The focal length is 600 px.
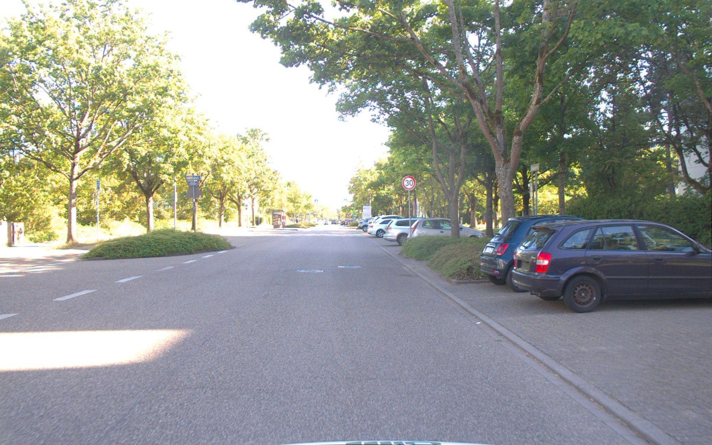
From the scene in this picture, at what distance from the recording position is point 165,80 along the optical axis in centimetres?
2641

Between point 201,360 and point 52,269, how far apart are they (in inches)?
583

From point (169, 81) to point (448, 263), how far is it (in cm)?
1678

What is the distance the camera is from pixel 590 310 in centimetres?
947

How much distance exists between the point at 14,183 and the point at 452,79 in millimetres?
22080

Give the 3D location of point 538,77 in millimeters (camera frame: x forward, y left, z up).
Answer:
(15821, -4675, 3569)

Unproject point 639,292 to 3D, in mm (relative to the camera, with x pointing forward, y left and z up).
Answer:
(9559, -4439, -1111)

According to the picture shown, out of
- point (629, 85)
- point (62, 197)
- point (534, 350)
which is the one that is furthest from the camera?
point (62, 197)

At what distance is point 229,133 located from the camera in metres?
61.0

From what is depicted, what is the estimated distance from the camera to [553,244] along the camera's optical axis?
31.5ft

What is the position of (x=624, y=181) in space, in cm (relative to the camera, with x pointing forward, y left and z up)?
(2871, -1258, 171)

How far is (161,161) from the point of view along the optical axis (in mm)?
39601

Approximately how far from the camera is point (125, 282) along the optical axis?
47.0 feet

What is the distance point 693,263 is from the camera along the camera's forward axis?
9521mm

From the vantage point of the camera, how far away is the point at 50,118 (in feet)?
95.8

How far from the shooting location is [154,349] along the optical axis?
21.8ft

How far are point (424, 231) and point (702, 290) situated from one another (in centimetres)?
1856

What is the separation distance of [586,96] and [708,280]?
18.7 m

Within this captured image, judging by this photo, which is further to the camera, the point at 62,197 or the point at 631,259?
the point at 62,197

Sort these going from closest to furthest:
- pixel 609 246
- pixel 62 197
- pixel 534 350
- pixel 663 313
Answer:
pixel 534 350 < pixel 663 313 < pixel 609 246 < pixel 62 197

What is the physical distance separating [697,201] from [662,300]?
1325cm

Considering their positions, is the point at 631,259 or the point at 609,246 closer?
the point at 631,259

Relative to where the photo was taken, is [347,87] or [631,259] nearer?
[631,259]
